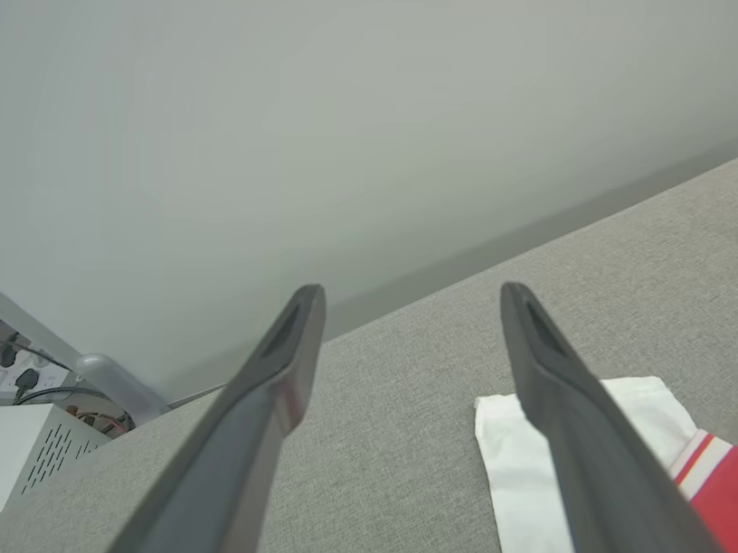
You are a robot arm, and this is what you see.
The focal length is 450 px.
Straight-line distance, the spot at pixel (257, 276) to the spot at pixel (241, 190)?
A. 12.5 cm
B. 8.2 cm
A

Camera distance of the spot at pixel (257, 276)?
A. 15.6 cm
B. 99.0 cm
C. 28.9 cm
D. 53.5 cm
D

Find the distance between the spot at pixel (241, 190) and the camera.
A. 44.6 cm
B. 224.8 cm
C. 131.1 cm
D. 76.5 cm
A

